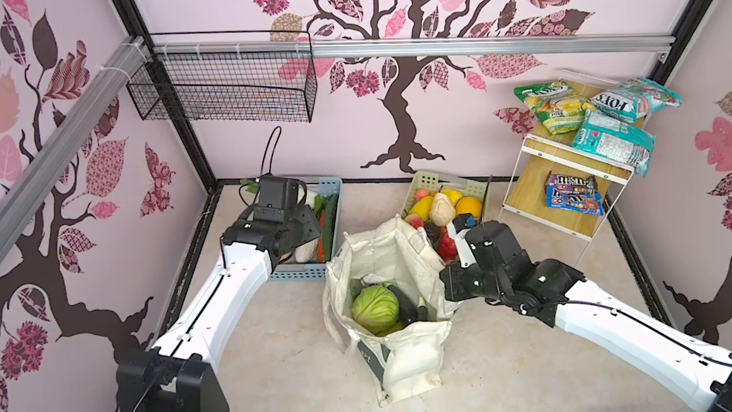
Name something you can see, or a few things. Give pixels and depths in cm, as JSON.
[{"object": "white wooden shelf rack", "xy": [554, 181], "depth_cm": 98.3}, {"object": "beige pear", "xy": [442, 210], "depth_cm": 104.9}, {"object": "green plastic fruit basket", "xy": [465, 185], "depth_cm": 112.8}, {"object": "yellow banana", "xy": [422, 208], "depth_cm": 109.6}]
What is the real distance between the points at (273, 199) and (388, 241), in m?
0.290
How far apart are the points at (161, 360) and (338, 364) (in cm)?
49.4
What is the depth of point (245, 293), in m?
0.534
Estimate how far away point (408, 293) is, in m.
0.952
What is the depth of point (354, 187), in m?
1.233
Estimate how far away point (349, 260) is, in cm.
82.9
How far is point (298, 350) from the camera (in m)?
0.912
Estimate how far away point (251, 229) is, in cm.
59.4
